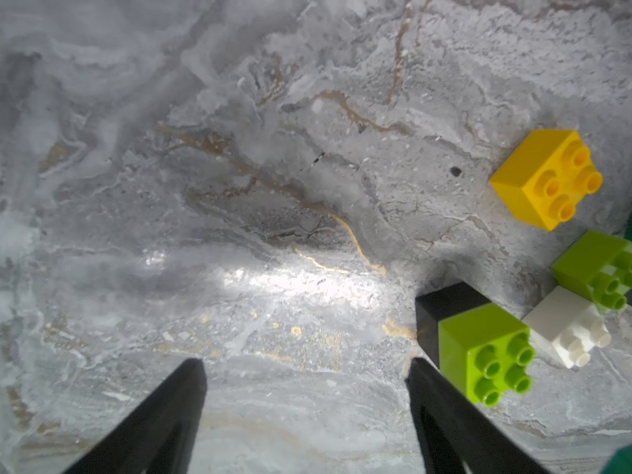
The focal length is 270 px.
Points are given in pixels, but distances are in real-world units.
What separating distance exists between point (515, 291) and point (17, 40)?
25.2cm

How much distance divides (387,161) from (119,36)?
0.359 ft

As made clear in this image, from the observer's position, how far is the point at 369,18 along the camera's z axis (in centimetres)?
10.1

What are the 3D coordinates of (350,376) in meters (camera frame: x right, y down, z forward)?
(0.020, 0.076, 0.160)

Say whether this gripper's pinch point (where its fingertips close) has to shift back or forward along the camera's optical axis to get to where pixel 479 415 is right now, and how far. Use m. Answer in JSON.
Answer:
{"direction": "back", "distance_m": 0.026}

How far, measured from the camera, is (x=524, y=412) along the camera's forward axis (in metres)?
0.216

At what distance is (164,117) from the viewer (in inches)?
3.74

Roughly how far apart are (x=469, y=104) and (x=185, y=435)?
0.165m

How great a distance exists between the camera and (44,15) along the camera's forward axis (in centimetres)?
7.8

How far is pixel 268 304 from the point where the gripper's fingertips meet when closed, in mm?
43

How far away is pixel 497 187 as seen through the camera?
0.136 metres

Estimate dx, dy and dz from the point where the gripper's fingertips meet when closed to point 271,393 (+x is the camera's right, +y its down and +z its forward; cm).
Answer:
(-2.1, 3.3, 5.2)

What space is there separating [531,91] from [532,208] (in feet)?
0.172

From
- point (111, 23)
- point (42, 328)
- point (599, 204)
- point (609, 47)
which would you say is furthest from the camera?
point (599, 204)

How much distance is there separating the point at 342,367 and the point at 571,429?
23.6 cm

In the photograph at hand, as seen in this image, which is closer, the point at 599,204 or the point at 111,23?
the point at 111,23

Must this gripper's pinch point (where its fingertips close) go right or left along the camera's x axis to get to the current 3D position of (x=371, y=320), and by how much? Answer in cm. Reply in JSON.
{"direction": "right", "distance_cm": 3.3}

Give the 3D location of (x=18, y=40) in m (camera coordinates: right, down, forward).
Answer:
(-0.094, -0.058, 0.079)

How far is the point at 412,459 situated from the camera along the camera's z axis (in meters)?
0.201

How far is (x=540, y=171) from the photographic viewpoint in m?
0.120

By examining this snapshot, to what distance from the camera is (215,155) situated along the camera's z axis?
103mm

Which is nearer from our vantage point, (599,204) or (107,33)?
(107,33)

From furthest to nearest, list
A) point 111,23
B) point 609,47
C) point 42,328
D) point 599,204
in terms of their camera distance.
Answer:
point 599,204, point 609,47, point 42,328, point 111,23

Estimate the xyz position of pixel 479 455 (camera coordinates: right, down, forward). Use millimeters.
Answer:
(36, 45, 62)

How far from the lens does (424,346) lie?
0.509 ft

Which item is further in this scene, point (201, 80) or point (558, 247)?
point (558, 247)
